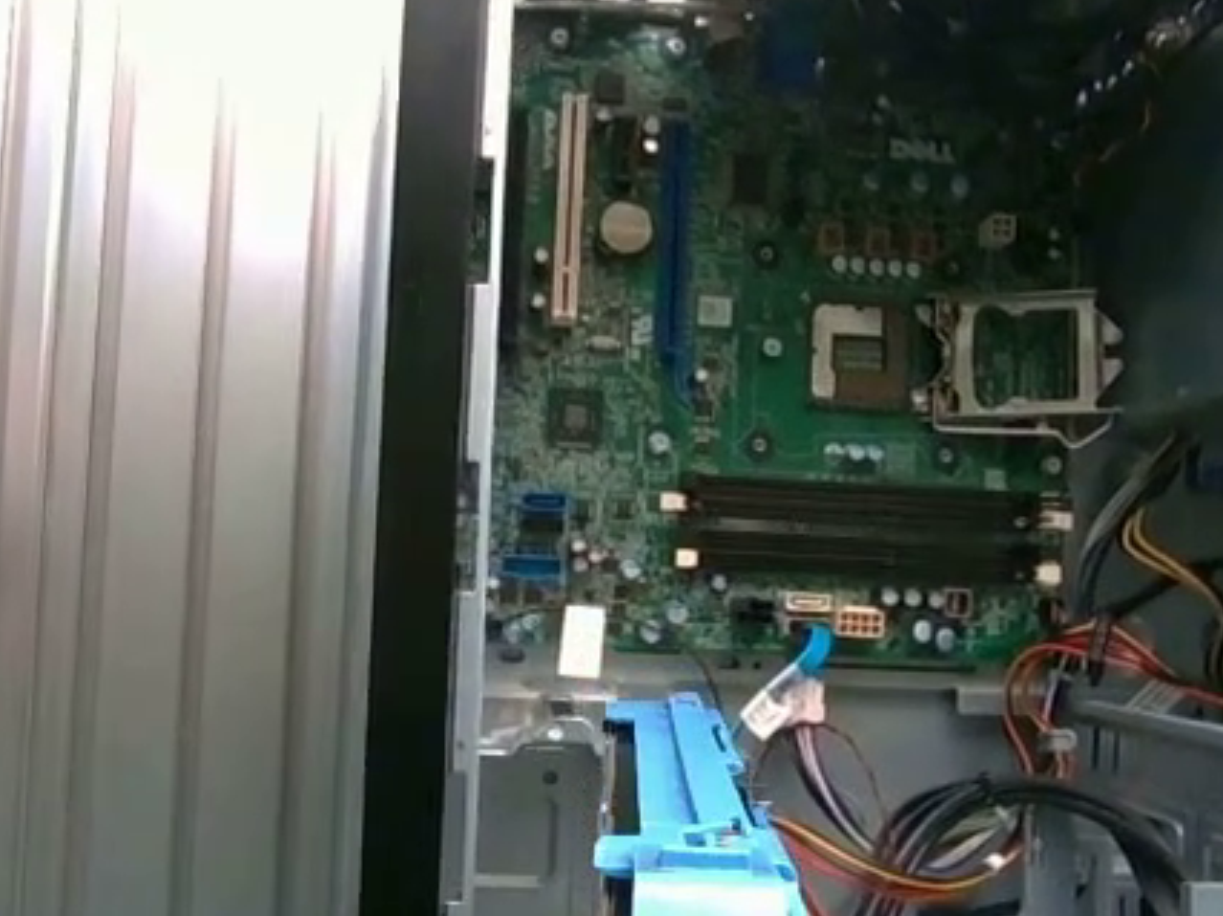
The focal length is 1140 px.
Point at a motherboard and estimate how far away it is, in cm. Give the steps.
Pixel: (811, 366)
Edges: (788, 646), (821, 81)
Size in the image = √((821 − 788)² + (646 − 81)²) = 566 px
True size ≈ 22.4 cm
Depth = focal length × true size / size in the image = 1140 × 22.4 / 566 = 45.1 cm
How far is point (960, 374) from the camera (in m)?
0.445
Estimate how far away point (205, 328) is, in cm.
44.4
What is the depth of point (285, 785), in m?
0.442
